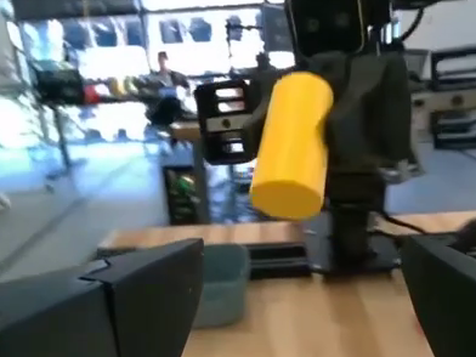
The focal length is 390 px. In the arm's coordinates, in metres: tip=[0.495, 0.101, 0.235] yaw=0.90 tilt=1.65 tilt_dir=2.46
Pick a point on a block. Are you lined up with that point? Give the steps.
Block: pixel (292, 146)
Where the gripper would land if lowered vertically: below the image
Gap right in the image ≈ 0.002 m
Gap up in the image ≈ 0.054 m
Image right, in the arm's axes = (cos(yaw), sin(yaw)) = (cos(0.90), sin(0.90)) = (0.622, 0.783)
Image up, in the arm's axes = (-sin(yaw), cos(yaw)) = (-0.783, 0.622)
Move = gap right × image right + gap up × image up = 0.002 × (0.622, 0.783) + 0.054 × (-0.783, 0.622) = (-0.041, 0.035) m
New position = tip + move = (0.495, 0.101) + (-0.041, 0.035) = (0.454, 0.136) m
Distance to move = √((-0.041)² + 0.035²) = 0.054 m
Lined up (within 0.02 m)? 0.054 ≥ 0.02, so no
